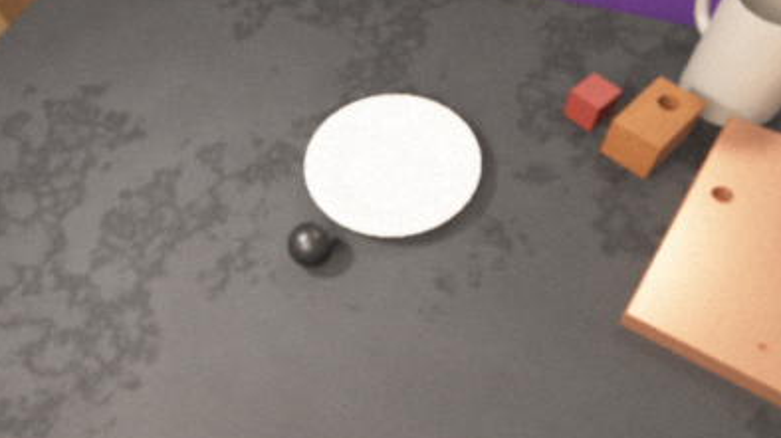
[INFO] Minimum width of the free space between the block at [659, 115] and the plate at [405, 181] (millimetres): 100
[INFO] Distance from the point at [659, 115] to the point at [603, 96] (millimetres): 47
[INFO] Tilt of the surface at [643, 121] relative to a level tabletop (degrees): 1
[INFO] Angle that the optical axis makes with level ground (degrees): 58
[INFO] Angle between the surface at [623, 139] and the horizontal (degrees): 89
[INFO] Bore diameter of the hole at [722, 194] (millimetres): 16
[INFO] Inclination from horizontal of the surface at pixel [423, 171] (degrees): 0
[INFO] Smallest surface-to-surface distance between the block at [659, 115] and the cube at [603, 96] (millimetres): 16
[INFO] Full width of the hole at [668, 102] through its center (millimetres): 17
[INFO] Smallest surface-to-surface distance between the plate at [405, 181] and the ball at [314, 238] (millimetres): 12
